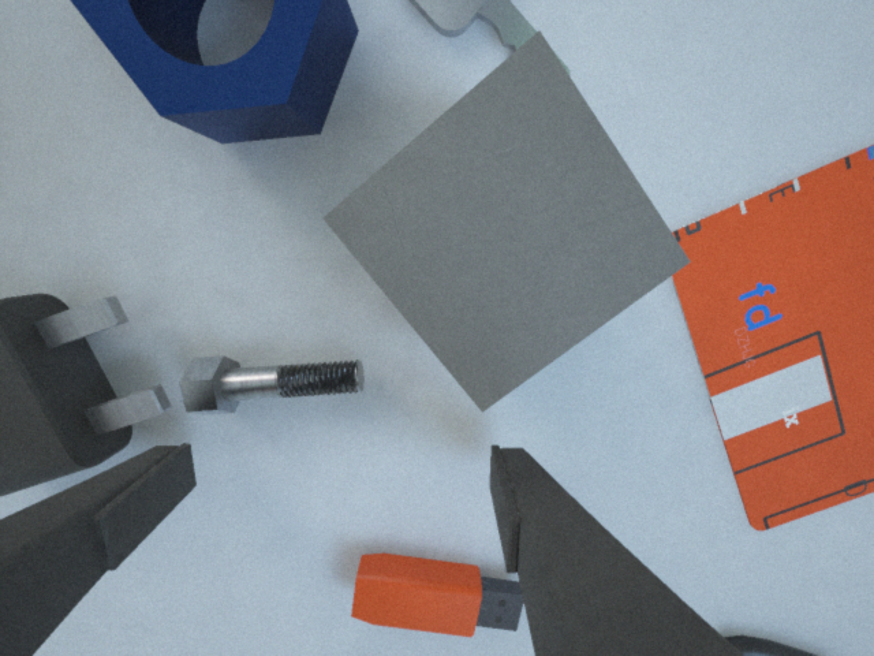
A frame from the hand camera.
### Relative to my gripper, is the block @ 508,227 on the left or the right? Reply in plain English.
I'm going with right.

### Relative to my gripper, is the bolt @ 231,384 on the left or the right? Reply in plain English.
I'm going with left.

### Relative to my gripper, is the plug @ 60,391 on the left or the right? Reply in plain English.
I'm going with left.

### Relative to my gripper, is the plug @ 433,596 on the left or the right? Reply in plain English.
I'm going with right.

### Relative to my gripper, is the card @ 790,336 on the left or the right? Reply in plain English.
I'm going with right.

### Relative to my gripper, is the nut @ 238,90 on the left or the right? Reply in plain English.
I'm going with left.

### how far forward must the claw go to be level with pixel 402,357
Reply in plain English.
0.9 cm forward.

